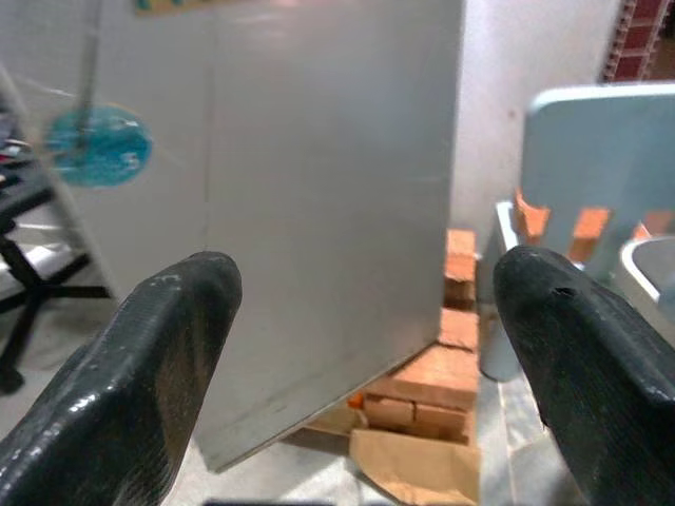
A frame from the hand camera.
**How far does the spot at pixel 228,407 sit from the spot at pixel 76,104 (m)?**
Around 0.381 m.

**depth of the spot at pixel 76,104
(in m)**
Around 0.307 m.

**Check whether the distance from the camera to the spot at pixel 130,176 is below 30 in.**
Yes.

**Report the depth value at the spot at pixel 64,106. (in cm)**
Around 30.4 cm.

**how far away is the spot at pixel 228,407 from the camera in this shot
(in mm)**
Around 536 mm.

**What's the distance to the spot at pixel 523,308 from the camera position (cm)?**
Around 8.6 cm.

